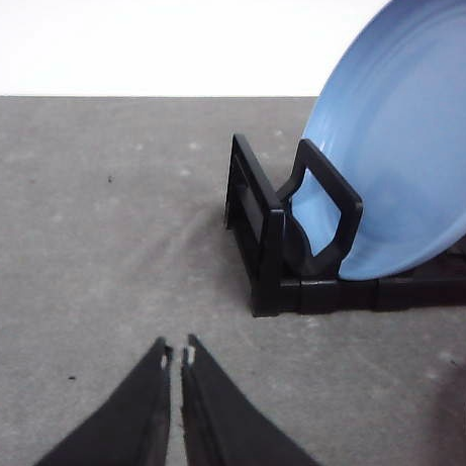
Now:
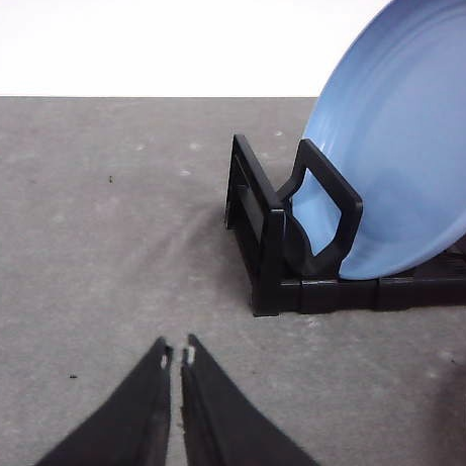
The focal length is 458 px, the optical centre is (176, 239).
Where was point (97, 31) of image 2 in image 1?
out of view
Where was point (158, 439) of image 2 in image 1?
on the gripper
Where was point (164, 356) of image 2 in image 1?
on the gripper
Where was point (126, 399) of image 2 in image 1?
on the gripper
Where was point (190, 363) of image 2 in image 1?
on the gripper
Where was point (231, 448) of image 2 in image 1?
on the gripper
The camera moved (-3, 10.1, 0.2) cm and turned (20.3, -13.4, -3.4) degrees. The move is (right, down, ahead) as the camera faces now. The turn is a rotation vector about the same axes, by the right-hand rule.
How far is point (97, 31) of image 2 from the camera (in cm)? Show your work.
In image 1: out of view, so can't triangulate
Depth ≈ 64.2 cm
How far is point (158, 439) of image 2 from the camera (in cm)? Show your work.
In image 1: it moves with the camera, so can't triangulate
Depth ≈ 9.0 cm
